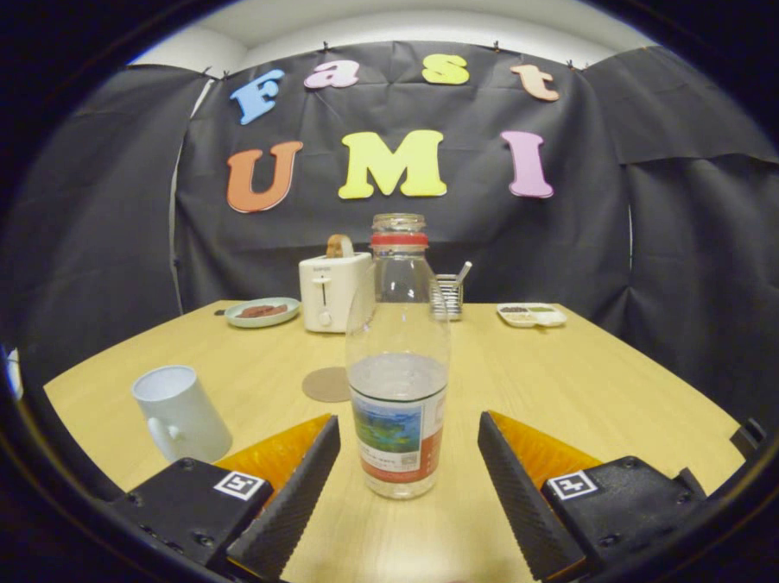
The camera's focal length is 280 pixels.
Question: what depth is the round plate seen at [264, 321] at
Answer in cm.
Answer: Estimated at 58.7 centimeters.

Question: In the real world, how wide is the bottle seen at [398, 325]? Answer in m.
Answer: Somewhere near 0.055 meters.

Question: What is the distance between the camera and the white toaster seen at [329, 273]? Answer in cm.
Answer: Roughly 50.4 centimeters from the viewpoint.

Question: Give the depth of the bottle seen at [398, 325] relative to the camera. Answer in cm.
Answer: Estimated at 14.4 centimeters.

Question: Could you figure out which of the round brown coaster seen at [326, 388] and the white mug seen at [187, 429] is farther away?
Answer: It would be the round brown coaster.

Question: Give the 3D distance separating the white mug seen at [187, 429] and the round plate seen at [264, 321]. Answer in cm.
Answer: I get 44.7 centimeters.

